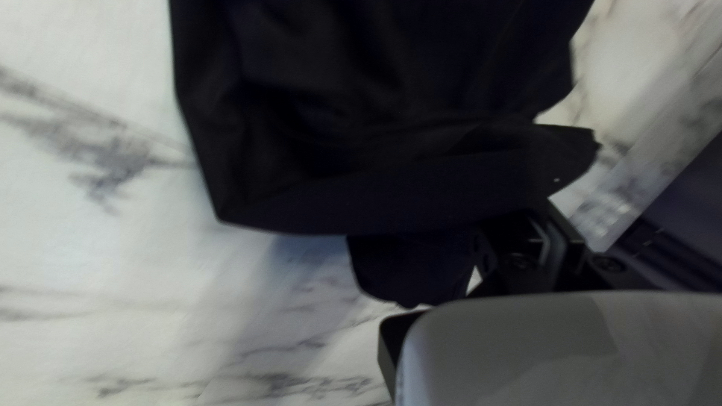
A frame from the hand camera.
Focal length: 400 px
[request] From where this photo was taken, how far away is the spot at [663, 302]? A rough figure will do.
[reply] I'd say 0.08 meters.
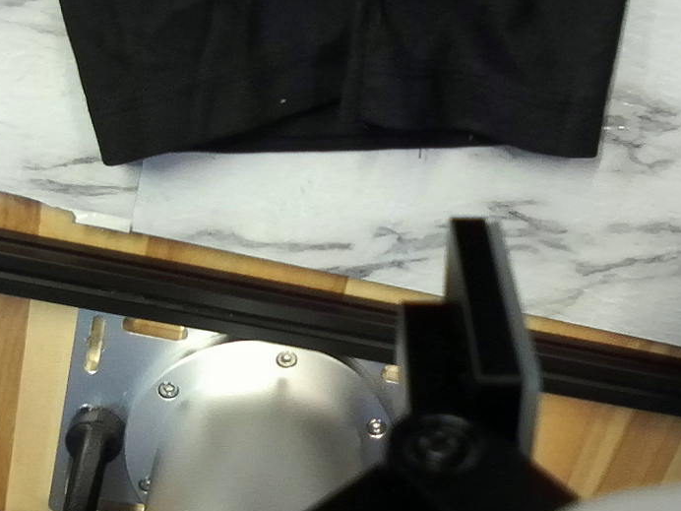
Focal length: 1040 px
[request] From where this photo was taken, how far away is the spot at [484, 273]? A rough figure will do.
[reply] I'd say 0.13 meters.
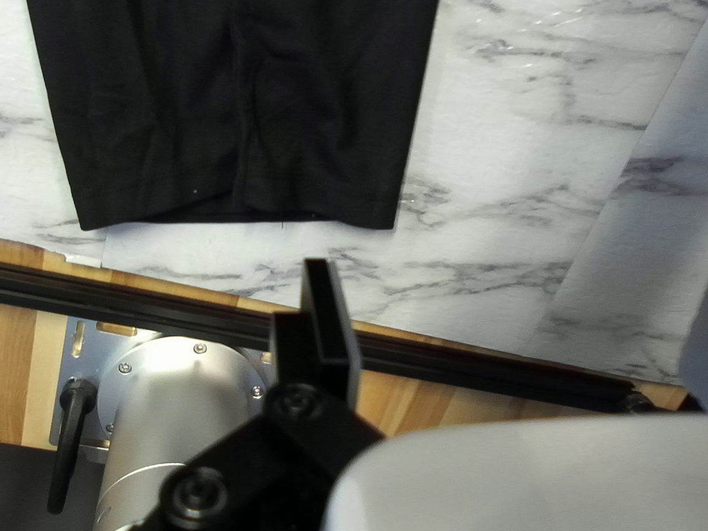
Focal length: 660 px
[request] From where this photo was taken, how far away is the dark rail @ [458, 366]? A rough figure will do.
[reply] I'd say 0.49 meters.
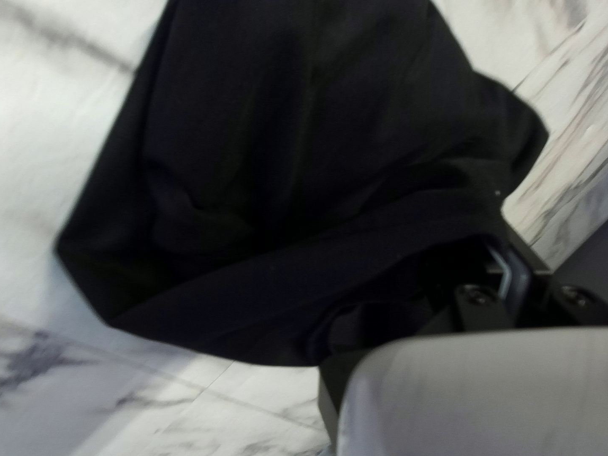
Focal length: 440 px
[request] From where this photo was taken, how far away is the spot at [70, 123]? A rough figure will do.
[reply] I'd say 0.19 meters.
